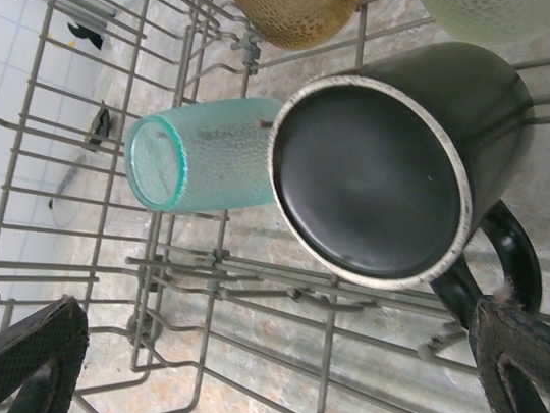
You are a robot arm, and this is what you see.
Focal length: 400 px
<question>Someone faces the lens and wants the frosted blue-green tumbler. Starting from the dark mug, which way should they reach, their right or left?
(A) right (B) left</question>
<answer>A</answer>
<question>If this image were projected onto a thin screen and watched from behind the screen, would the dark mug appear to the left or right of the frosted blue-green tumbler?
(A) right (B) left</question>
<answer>B</answer>
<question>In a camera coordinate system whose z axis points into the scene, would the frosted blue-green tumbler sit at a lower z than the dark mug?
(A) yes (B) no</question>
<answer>B</answer>
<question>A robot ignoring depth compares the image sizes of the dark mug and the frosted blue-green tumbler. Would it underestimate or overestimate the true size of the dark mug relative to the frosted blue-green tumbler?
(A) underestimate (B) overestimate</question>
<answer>B</answer>
